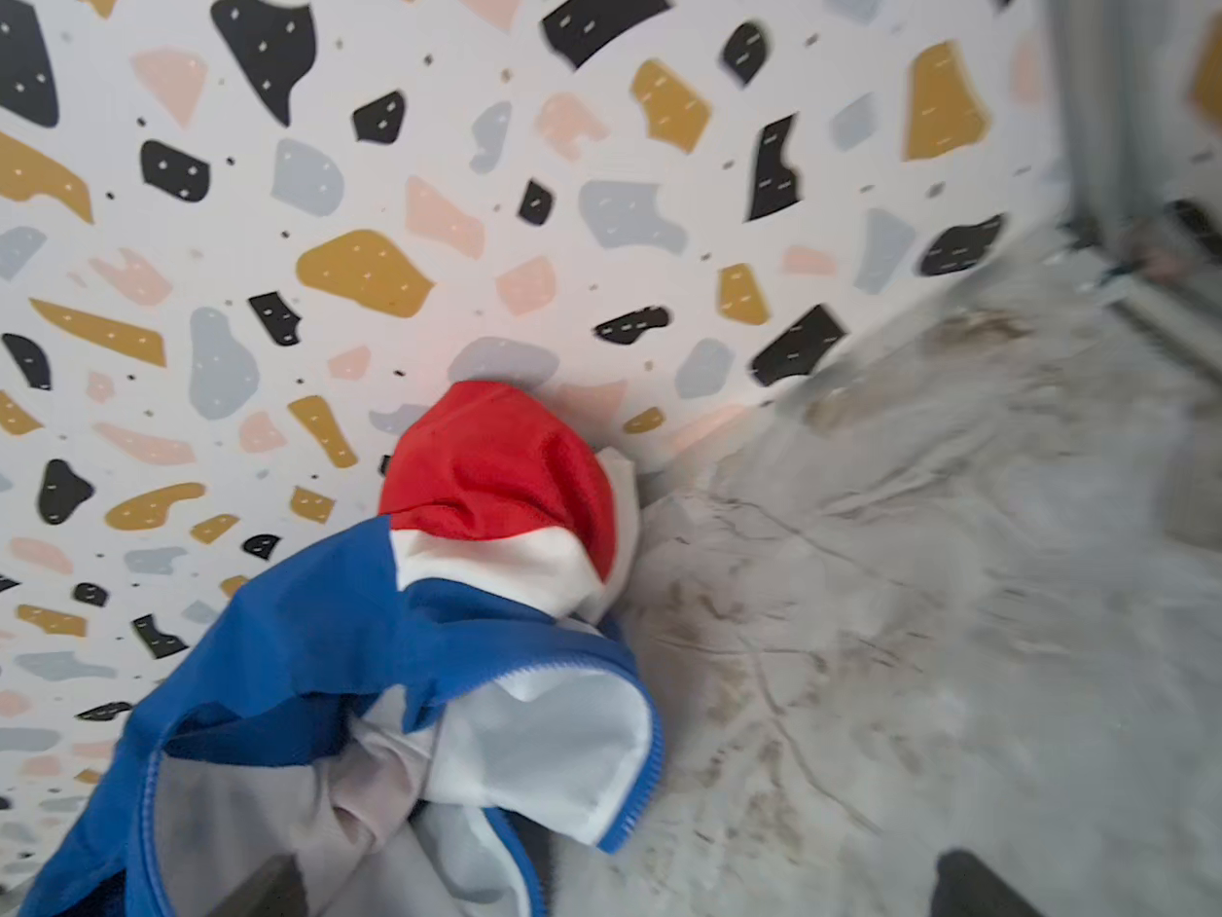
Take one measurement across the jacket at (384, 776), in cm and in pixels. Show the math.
True size: about 19.2 cm
Edge pixels: (192, 651), (543, 880)
Size in the image = sqrt((543 - 192)^2 + (880 - 651)^2) = 419 px
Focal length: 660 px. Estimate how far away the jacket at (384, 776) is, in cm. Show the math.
Depth = focal length * true size / size in the image = 660 * 19.2 / 419 = 30.2 cm
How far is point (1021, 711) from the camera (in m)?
0.230
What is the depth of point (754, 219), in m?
0.341
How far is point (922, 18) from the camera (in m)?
0.293
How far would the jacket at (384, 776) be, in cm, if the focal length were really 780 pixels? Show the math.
Depth = focal length * true size / size in the image = 780 * 19.2 / 419 = 35.7 cm
